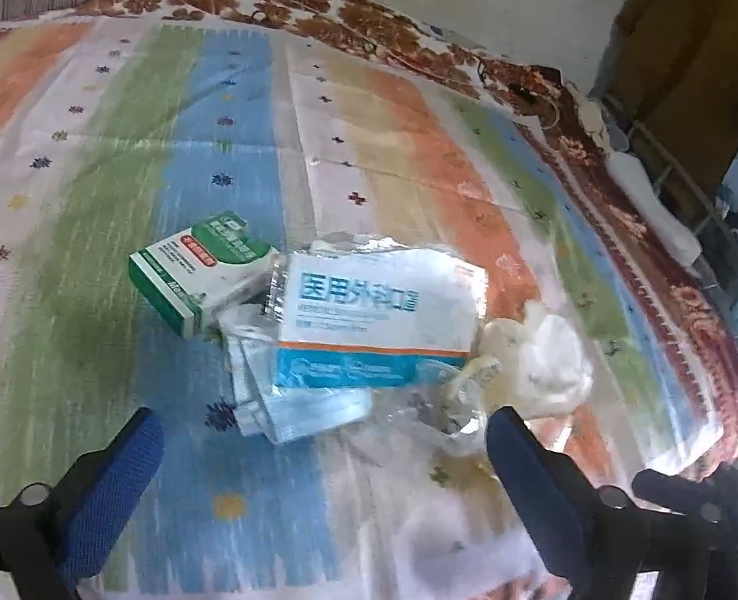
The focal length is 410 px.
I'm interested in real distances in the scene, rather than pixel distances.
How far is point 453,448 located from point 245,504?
0.146 metres

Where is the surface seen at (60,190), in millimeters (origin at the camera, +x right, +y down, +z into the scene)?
(-261, -97, 264)

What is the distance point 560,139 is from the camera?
0.933 metres

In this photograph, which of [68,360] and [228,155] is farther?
[228,155]

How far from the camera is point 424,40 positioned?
858 mm

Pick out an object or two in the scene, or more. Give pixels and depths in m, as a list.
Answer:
- green box (201, 276): 0.251 m

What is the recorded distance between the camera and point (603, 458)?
34.1 centimetres

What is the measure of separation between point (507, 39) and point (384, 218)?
0.977 meters

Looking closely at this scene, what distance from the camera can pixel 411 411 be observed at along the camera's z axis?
0.281 m

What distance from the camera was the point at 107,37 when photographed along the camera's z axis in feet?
1.462

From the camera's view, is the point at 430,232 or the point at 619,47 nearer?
the point at 430,232

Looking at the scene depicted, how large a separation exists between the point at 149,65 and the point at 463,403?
56.4 cm

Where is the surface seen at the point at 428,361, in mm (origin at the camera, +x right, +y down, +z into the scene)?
(42, 43, 280)

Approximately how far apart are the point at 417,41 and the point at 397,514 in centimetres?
98.9

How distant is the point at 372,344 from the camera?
24.3 cm

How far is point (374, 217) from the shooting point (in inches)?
15.98

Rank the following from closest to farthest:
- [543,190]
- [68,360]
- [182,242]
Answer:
[68,360]
[182,242]
[543,190]

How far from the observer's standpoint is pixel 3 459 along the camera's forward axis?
0.469 ft
